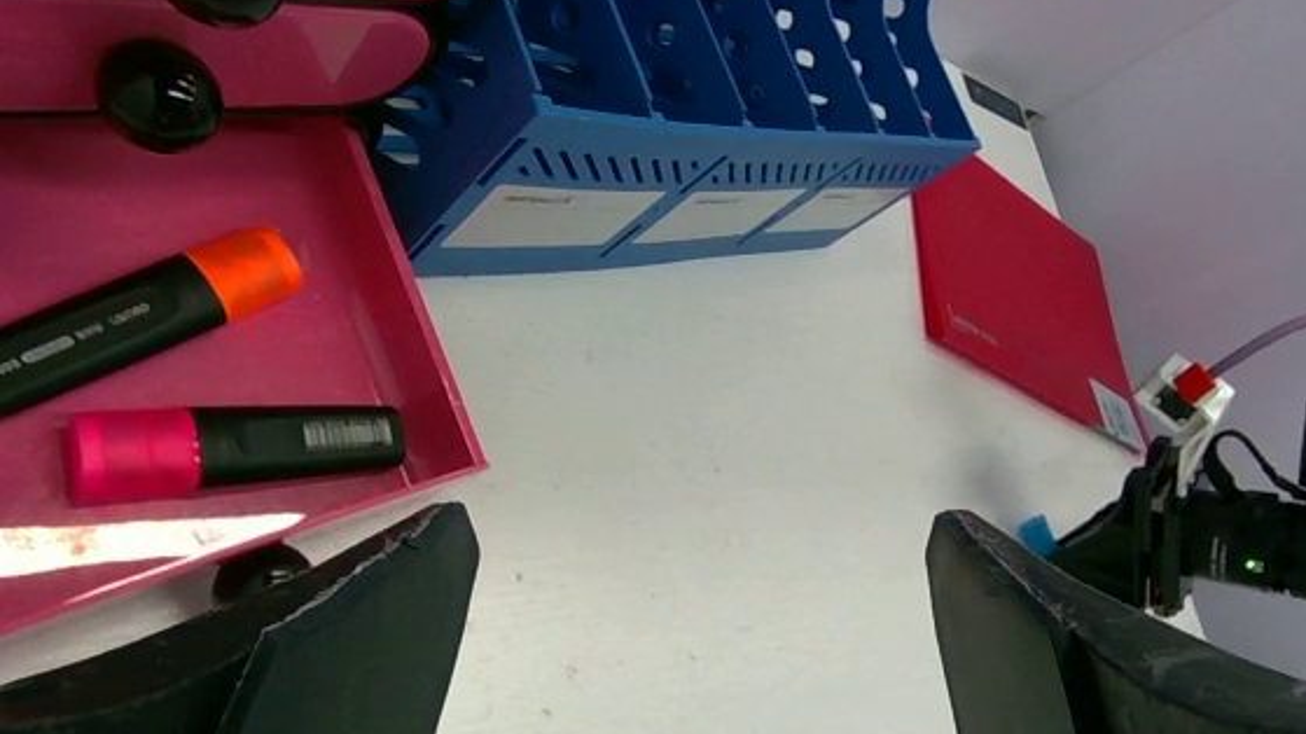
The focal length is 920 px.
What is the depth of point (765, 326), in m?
0.544
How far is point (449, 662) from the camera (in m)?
0.142
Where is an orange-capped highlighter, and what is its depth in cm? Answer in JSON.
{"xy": [230, 277], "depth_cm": 31.2}
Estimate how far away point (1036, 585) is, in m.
0.105
